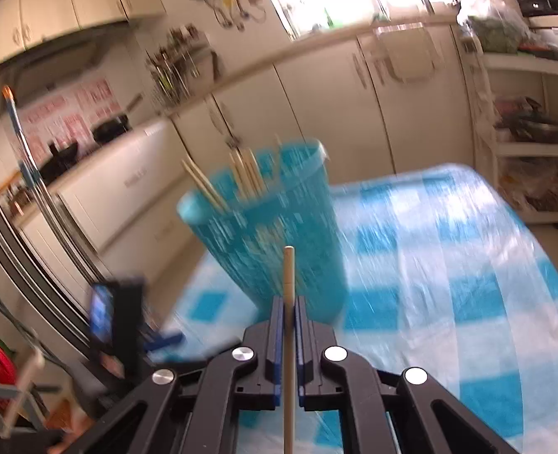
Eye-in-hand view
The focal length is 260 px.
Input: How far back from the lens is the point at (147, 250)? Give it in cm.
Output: Estimated at 119.5 centimetres.
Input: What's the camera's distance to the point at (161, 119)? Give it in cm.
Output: The point at (161, 119) sits about 125.7 centimetres away.
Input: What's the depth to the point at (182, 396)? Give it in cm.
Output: 6.0 centimetres.
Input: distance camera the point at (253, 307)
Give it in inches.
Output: It's 12.1 inches away.
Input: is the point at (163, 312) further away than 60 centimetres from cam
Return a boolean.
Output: true
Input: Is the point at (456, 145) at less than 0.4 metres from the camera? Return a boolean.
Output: false
